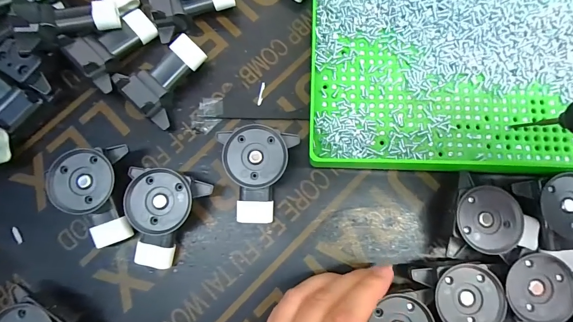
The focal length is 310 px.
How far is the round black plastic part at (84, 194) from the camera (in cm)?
21.4
